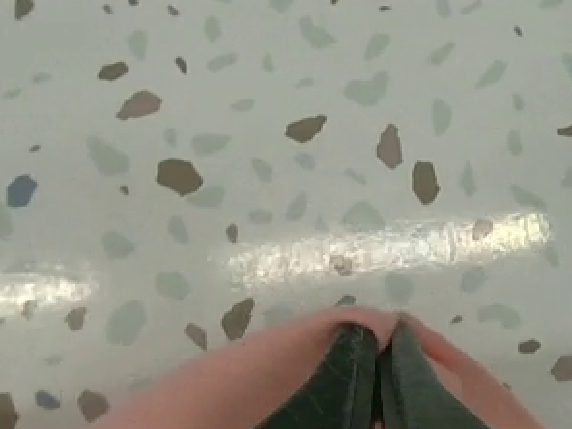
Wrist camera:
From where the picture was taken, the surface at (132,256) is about 35.2 cm away.
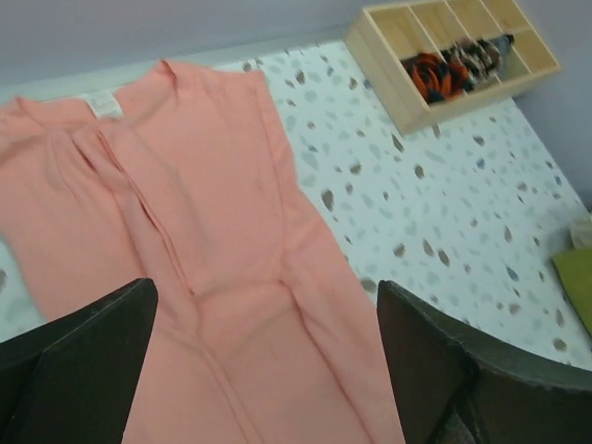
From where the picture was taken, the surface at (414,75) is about 48.7 cm away.
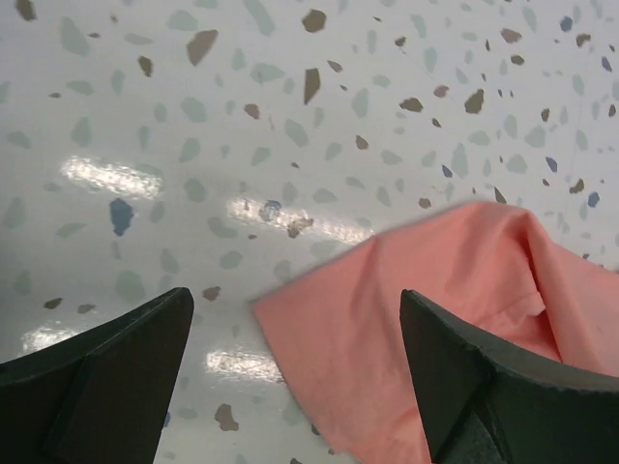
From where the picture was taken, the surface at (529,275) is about 27.8 cm away.
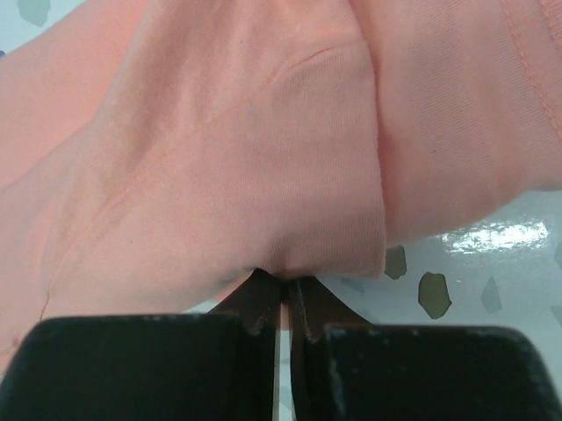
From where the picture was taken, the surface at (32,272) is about 18.8 cm away.
